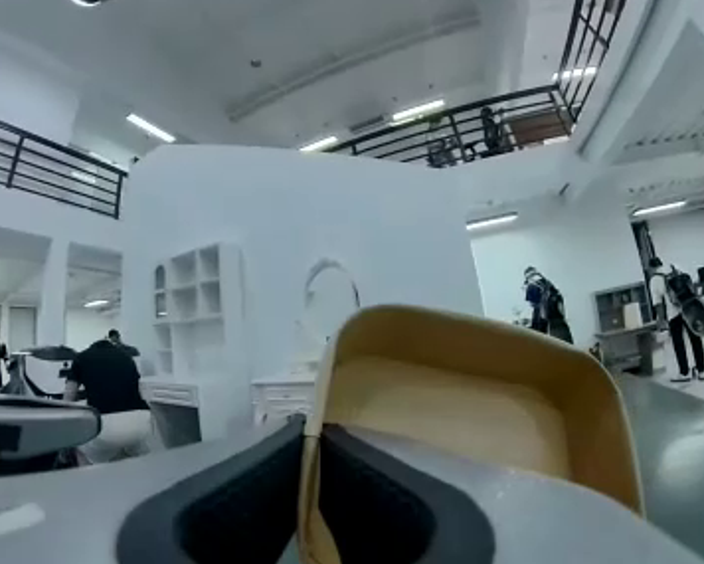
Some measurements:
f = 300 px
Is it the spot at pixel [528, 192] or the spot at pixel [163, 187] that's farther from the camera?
the spot at pixel [528, 192]
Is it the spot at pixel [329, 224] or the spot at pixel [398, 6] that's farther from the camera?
the spot at pixel [398, 6]
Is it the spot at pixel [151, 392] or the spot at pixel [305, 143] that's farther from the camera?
the spot at pixel [305, 143]
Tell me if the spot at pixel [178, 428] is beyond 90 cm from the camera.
yes
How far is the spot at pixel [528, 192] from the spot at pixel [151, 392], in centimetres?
471 cm
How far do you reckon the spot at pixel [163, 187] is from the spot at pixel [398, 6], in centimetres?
463 cm
